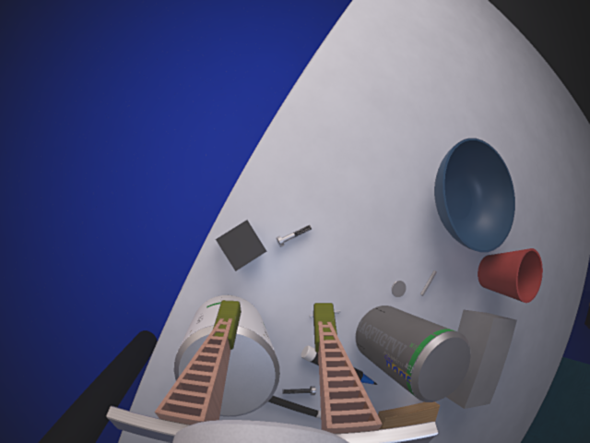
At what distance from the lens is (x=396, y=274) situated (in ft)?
1.064

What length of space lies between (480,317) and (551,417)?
1.931m

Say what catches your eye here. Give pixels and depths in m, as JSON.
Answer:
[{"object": "pencil", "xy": [295, 407], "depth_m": 0.281}, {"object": "coin", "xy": [398, 288], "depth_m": 0.322}, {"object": "block", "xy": [241, 245], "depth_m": 0.256}, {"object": "bolt", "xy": [292, 235], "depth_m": 0.292}, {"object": "can", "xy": [245, 360], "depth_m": 0.177}]

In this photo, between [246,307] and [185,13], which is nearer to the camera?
[246,307]

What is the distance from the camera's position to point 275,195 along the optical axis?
0.300 meters

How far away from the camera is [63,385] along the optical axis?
0.860 meters

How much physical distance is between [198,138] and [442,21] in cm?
92.7

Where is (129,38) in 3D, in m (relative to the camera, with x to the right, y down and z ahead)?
(-0.758, -0.838, 1.006)

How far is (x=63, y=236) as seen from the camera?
918 mm

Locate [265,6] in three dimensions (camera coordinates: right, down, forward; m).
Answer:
(-0.145, -1.038, 1.149)

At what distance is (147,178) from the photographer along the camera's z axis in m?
1.010

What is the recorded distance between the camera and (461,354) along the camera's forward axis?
201mm

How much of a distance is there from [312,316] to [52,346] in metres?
1.279

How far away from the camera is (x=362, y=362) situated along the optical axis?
1.017ft

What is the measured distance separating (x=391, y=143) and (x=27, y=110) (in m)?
1.529

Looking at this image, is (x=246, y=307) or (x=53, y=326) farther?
(x=53, y=326)

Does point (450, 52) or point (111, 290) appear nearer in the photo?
point (450, 52)

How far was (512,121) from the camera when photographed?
0.394 m
